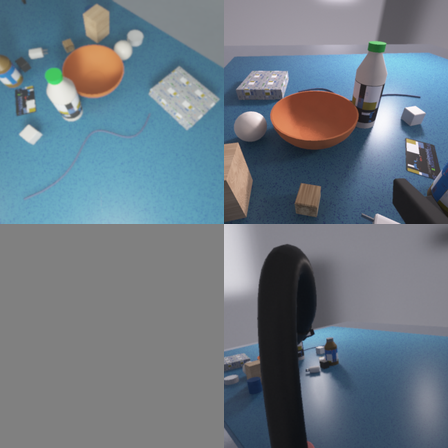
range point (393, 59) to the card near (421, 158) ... 26.5 inches.
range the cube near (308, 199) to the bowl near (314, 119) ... 7.7 inches.
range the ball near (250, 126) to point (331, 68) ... 18.6 inches.
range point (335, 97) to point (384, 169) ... 7.1 inches.
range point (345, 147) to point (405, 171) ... 4.3 inches.
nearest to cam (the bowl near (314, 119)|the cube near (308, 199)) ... The cube.
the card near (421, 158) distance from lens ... 11.7 inches.
